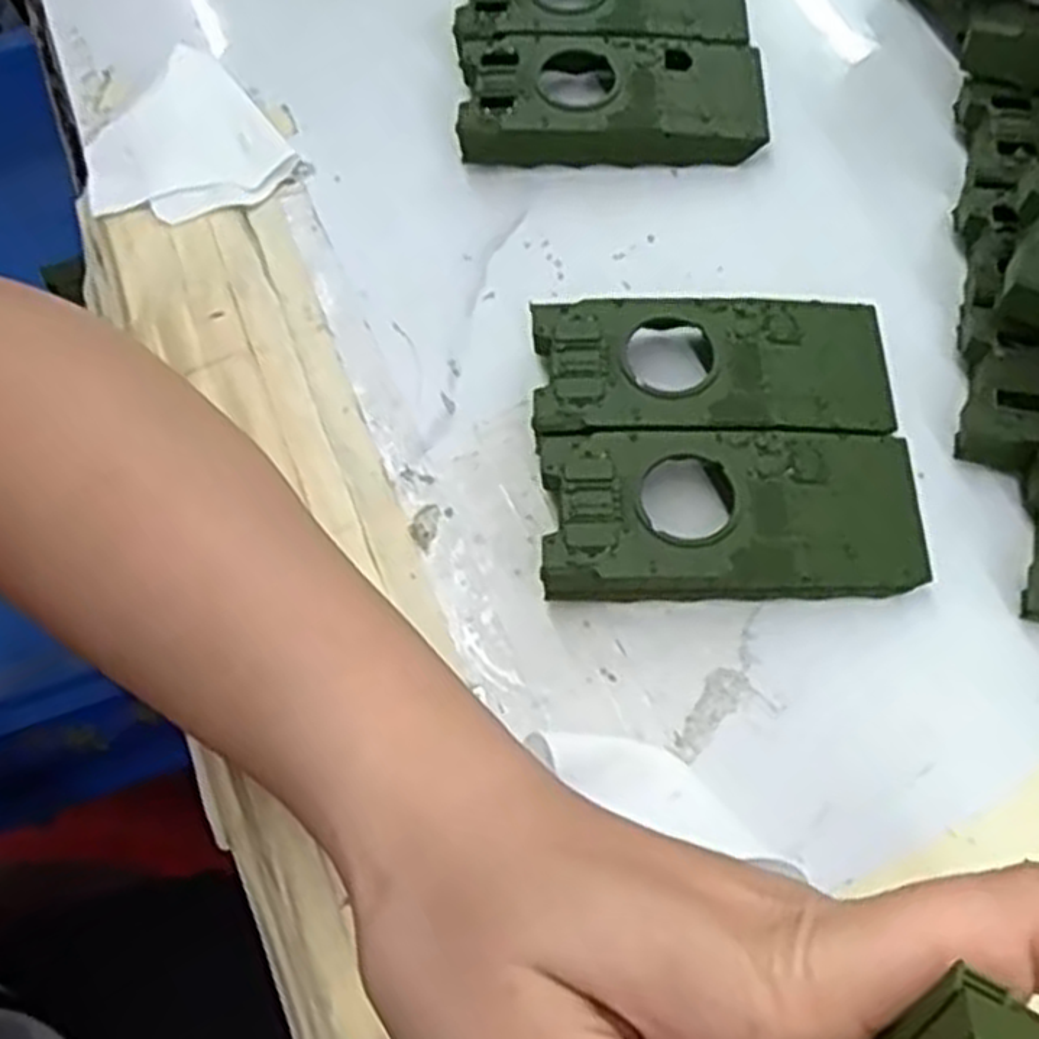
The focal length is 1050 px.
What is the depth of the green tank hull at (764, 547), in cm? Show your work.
Edge pixels: (543, 538), (924, 533)
True span ~ 10.8 cm
Span in pixels = sqrt((924 - 543)**2 + (538 - 533)**2) = 381 px
Depth = focal length * true span / span in pixels = 1050 * 10.8 / 381 = 29.8 cm
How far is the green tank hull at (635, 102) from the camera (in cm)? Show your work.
Edge pixels: (459, 106), (765, 106)
True span ~ 10.7 cm
Span in pixels = 765 - 459 = 306 px
Depth = focal length * true span / span in pixels = 1050 * 10.7 / 306 = 36.7 cm
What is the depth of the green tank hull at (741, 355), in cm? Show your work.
Edge pixels: (543, 364), (885, 364)
True span ~ 10.3 cm
Span in pixels = 885 - 543 = 342 px
Depth = focal length * true span / span in pixels = 1050 * 10.3 / 342 = 31.6 cm
